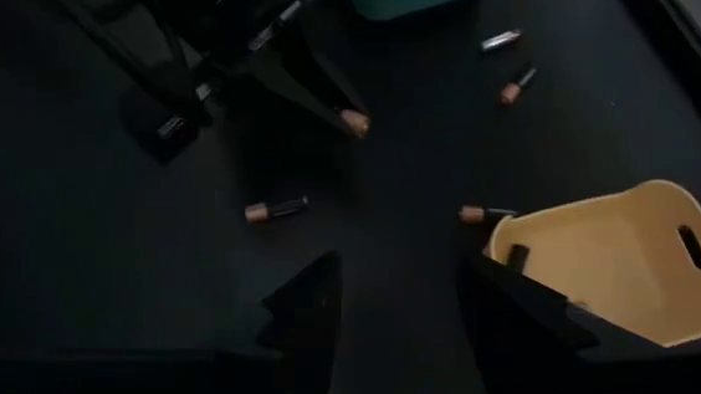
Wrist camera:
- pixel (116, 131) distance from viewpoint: 0.366 metres
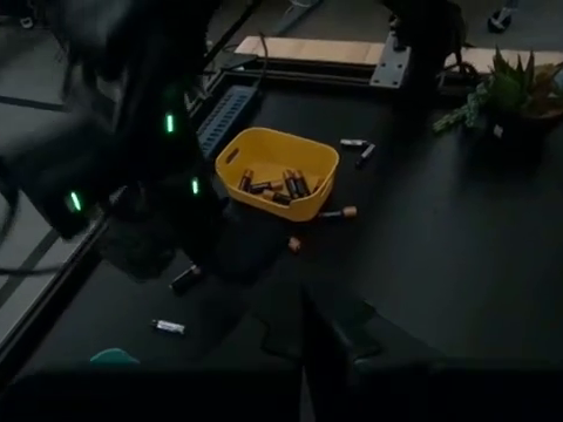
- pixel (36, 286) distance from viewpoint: 1.504 metres
